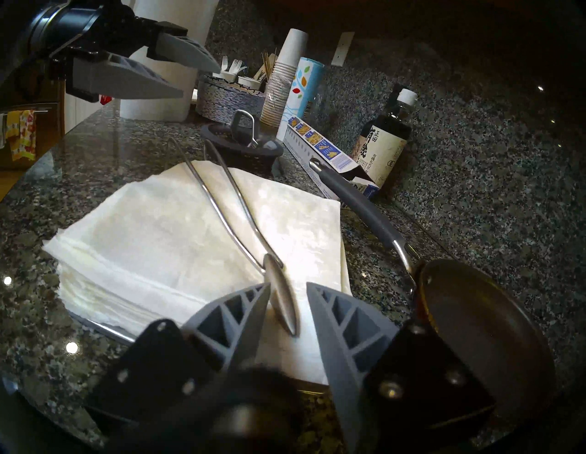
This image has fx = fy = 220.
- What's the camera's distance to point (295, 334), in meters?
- 0.108 m
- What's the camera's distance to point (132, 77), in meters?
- 0.127 m
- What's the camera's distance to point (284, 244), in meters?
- 0.165 m
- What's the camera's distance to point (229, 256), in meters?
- 0.146 m
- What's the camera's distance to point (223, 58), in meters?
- 0.867 m
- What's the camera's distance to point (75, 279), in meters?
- 0.101 m
